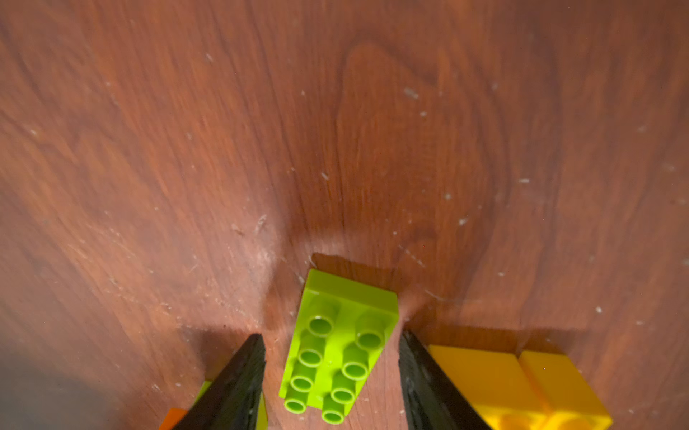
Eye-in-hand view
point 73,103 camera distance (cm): 6.9
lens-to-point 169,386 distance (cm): 13.2
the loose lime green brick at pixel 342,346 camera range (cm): 8.3
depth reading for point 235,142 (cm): 6.9
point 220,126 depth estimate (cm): 6.7
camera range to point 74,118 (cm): 7.1
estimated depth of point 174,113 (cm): 6.7
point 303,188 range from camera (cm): 7.2
